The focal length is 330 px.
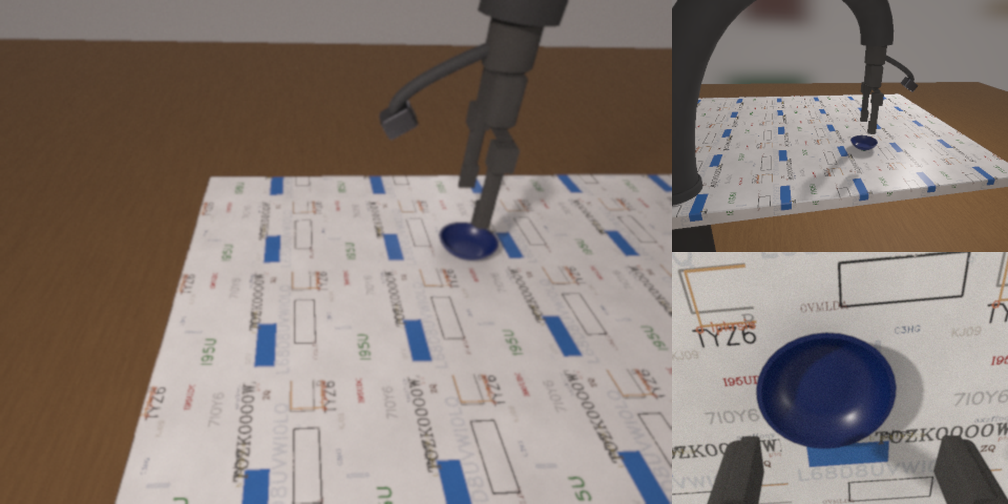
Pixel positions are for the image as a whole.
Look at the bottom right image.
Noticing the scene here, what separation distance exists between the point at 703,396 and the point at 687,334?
0.042 metres

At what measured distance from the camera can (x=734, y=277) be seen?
164 millimetres

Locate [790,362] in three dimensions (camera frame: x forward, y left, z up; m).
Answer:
(0.184, 0.028, 0.009)

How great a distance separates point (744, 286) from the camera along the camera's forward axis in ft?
0.546

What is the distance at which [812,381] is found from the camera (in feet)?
0.636

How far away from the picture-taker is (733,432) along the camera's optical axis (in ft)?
0.704

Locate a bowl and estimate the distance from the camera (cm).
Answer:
[826, 390], 19.8 cm

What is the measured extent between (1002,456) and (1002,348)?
90 millimetres

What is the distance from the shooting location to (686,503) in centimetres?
24.9

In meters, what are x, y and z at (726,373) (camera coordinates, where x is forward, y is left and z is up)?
(0.191, 0.068, 0.003)

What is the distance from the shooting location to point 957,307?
0.181 metres

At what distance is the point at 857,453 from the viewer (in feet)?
0.762

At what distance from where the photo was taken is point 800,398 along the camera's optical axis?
199 mm
